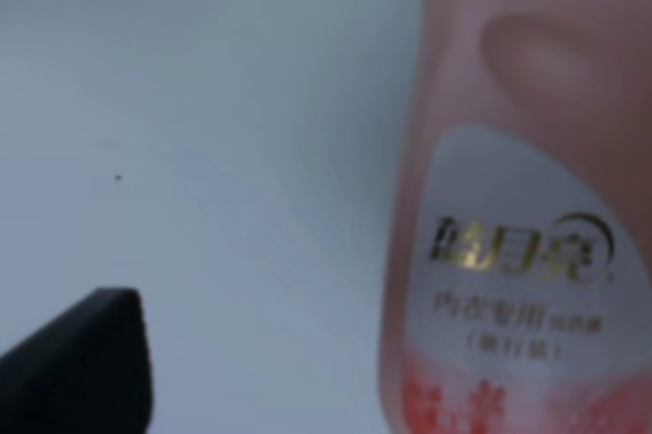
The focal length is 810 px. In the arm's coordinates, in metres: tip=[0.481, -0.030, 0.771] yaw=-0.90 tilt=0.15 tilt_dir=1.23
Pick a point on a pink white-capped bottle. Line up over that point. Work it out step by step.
Pink white-capped bottle: pixel (552, 152)
Going straight down, the gripper lands at: (465, 271)
Error right in the image ~ 0.014 m
Error up in the image ~ 0.021 m
Image right, in the arm's axes = (cos(yaw), sin(yaw)) = (cos(-0.90), sin(-0.90)) = (0.622, -0.783)
Image up, in the arm's axes = (-sin(yaw), cos(yaw)) = (0.783, 0.622)
Move = error right * image right + error up * image up = 0.014 * (0.622, -0.783) + 0.021 * (0.783, 0.622) = (0.025, 0.002) m
New position = tip + move = (0.481, -0.030) + (0.025, 0.002) = (0.506, -0.028) m
Length of the move = sqrt(0.025**2 + 0.002**2) = 0.025 m
Lined up before the move (within 0.02 m)? 0.025 >= 0.02, so no
